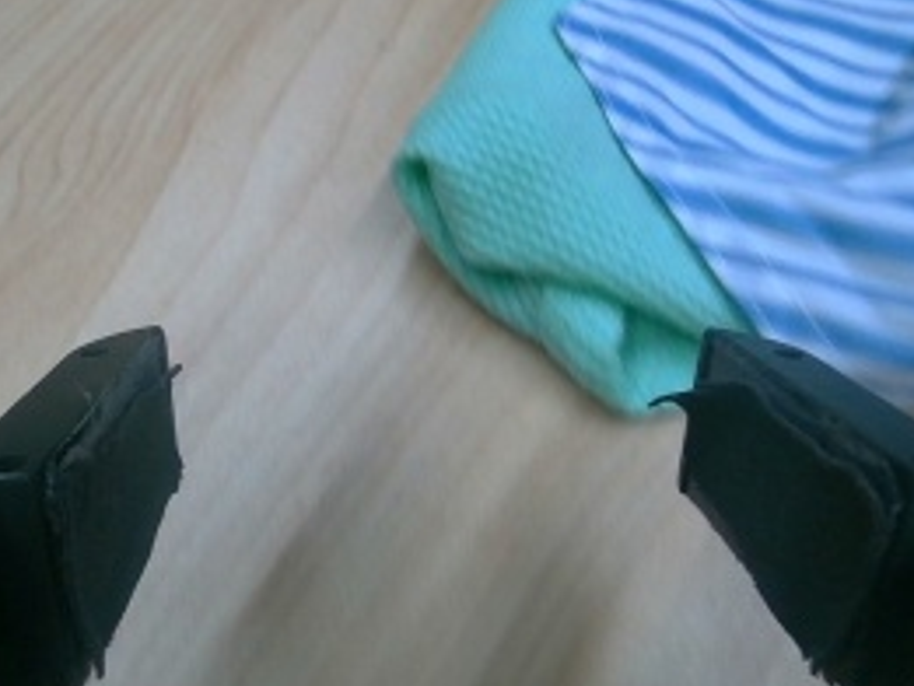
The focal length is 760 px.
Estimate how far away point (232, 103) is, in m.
0.169
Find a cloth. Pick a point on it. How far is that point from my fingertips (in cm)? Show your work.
Where the fingertips would meet: at (446, 402), depth: about 11.2 cm
Cloth: at (544, 222), depth: about 13.0 cm
Ahead = object depth - fingertip depth = 13.0 - 11.2 = 1.8 cm
Right of the fingertips: about 1.8 cm
Down from the fingertips: about -3.0 cm
Total distance = sqrt(ahead^2 + right^2 + down^2) = sqrt(1.8^2 + 1.8^2 + (-3.0)^2) = 3.9 cm
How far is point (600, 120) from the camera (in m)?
0.137
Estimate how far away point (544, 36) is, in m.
0.144
